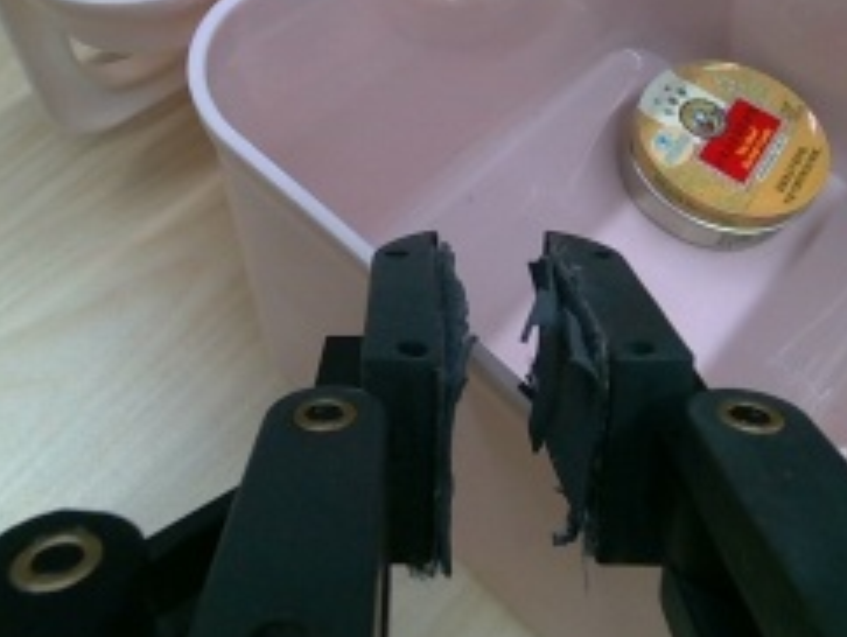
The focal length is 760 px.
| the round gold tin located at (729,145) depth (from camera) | 10.4 inches. |
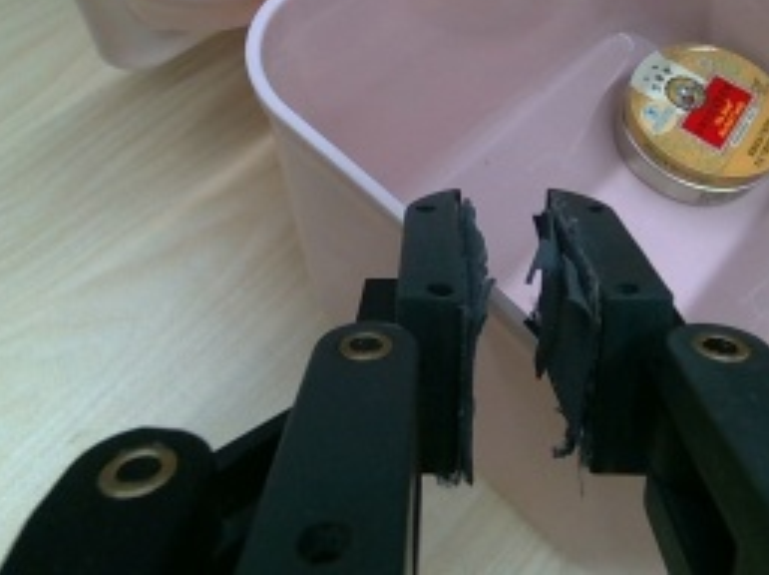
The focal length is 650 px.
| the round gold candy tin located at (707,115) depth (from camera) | 10.5 inches. |
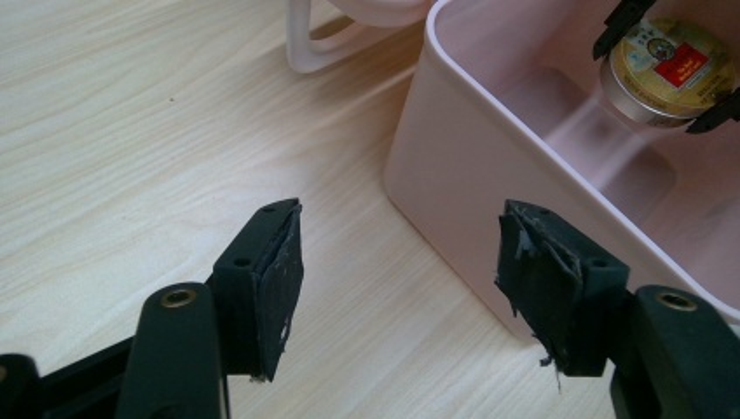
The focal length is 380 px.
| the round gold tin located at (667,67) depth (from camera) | 8.9 inches. |
